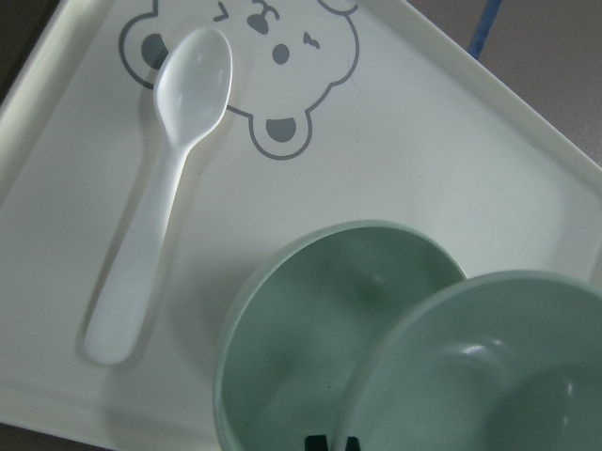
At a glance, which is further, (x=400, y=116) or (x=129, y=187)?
(x=400, y=116)

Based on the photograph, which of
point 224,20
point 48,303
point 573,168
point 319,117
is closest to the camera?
point 48,303

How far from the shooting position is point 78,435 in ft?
0.65

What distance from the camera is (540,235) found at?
1.006ft

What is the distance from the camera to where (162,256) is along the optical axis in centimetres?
21.0

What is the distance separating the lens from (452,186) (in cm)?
27.4

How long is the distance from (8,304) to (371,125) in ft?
0.65

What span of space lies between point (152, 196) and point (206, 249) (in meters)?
0.04

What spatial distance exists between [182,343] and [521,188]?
23.9cm

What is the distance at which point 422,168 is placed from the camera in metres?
0.27

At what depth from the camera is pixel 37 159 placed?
187 millimetres

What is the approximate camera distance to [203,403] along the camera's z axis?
0.22m

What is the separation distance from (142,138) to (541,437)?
0.23 metres

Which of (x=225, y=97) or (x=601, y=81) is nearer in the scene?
(x=225, y=97)

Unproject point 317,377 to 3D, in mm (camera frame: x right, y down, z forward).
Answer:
(8, 72, 210)

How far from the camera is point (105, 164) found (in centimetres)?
19.7

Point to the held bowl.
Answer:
(499, 376)

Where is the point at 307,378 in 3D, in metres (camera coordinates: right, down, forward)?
(0.003, 0.072, 0.208)
